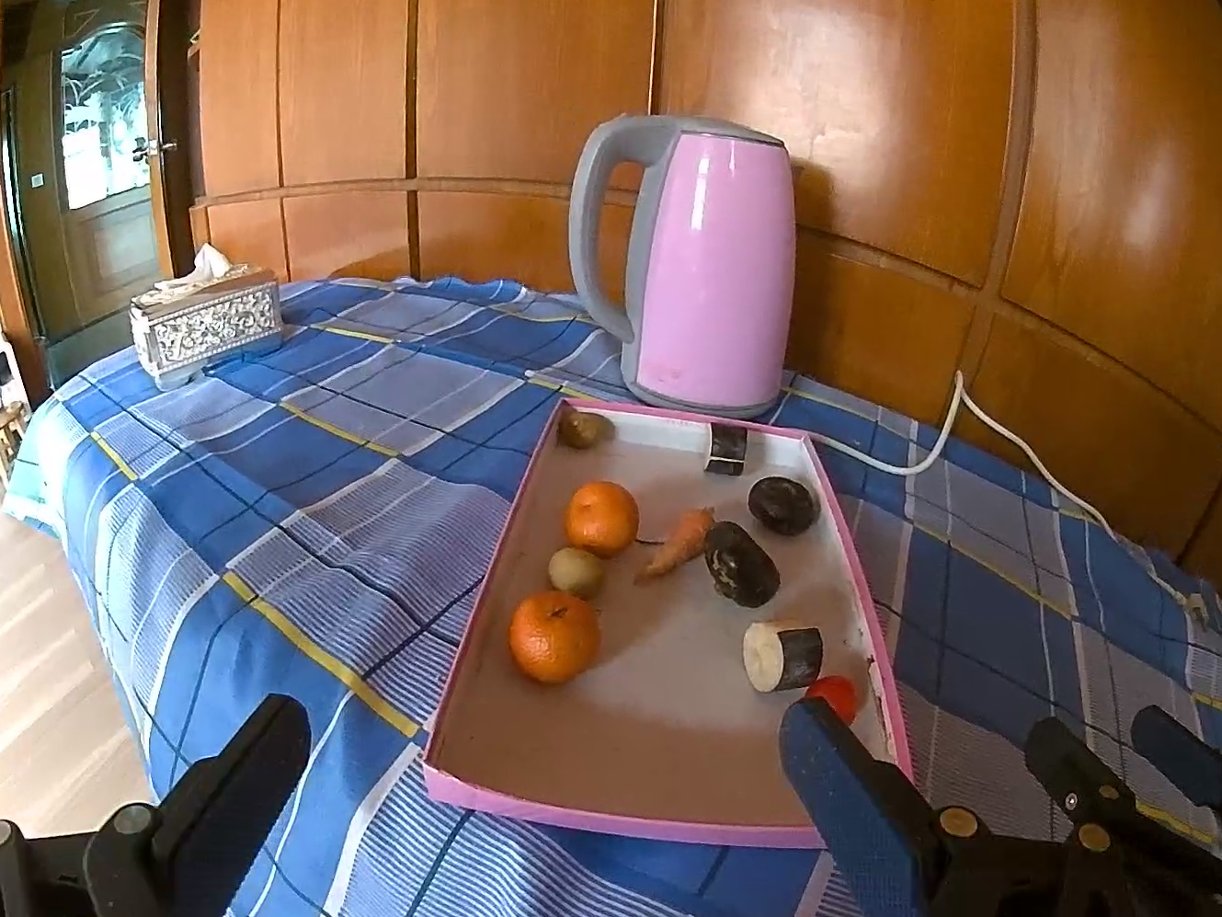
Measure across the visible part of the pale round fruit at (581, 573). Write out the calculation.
Real size: about 2.8 cm
Edges: (549, 562), (602, 581)
Apparent size = sqrt((602 - 549)^2 + (581 - 562)^2) = 56 px
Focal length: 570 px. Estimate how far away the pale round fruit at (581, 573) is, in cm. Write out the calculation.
Depth = focal length * real size / apparent size = 570 * 2.8 / 56 = 28.5 cm
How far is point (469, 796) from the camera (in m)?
0.183
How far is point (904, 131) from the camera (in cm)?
35.8
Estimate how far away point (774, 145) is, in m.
0.325
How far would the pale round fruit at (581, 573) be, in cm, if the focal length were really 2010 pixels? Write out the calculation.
Depth = focal length * real size / apparent size = 2010 * 2.8 / 56 = 100.5 cm
